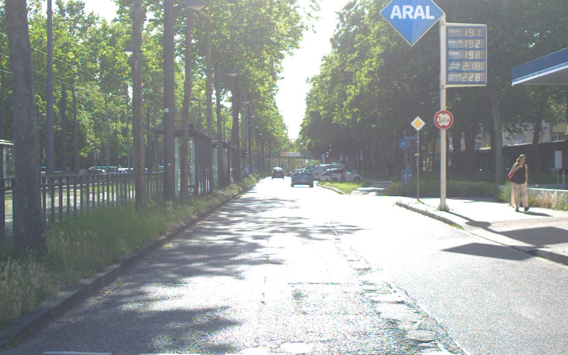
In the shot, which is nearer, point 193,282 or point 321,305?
point 321,305

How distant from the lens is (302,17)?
51677 millimetres

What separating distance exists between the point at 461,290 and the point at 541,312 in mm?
2379

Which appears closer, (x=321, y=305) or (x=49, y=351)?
(x=49, y=351)

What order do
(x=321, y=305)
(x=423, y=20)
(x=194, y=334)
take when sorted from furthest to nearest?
1. (x=423, y=20)
2. (x=321, y=305)
3. (x=194, y=334)

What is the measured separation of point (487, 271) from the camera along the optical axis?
17242 millimetres

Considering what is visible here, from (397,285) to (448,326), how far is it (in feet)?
12.7

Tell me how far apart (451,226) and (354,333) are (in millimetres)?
19561

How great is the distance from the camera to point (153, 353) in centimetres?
935

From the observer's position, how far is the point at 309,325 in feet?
36.2

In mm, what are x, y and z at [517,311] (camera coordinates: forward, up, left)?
(12389, -1421, -2495)

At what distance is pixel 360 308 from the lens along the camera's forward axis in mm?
12514

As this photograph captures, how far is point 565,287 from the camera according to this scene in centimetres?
1487

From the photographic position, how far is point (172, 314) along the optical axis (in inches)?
463

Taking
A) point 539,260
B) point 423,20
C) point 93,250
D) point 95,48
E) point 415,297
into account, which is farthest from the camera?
point 95,48

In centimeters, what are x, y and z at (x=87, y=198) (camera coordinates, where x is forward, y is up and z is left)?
(2187, -40, 371)

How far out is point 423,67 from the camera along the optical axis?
75.7 metres

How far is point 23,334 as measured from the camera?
9842mm

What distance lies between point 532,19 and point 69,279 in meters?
49.0

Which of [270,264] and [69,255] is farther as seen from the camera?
[270,264]

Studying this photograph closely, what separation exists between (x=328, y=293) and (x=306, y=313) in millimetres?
1894

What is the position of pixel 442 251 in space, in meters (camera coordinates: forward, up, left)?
(21.17, -1.34, -2.90)

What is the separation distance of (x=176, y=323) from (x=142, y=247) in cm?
727
